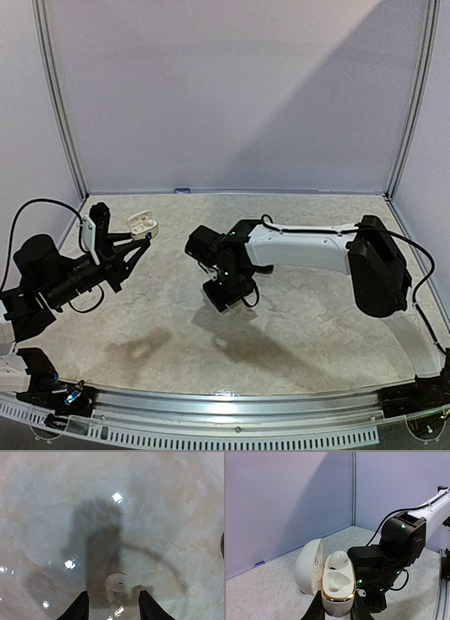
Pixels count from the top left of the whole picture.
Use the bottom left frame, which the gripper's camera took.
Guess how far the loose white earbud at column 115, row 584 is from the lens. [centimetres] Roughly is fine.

roughly 9 cm

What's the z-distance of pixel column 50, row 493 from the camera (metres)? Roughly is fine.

roughly 0.08 m

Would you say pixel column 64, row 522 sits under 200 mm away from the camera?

yep

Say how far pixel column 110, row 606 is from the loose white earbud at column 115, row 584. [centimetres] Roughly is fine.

roughly 3 cm

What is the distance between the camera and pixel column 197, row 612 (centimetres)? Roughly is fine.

roughly 12 cm

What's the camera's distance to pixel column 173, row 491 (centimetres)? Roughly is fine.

roughly 9 cm

